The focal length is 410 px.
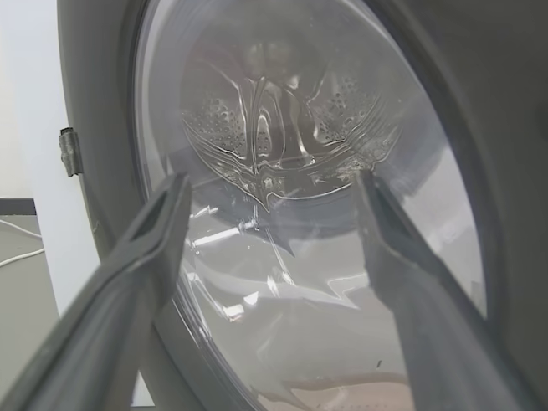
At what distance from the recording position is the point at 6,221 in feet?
3.668

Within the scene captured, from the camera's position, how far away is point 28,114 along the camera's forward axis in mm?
405

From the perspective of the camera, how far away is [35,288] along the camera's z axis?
2.957 feet

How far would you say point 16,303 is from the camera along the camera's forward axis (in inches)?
33.95
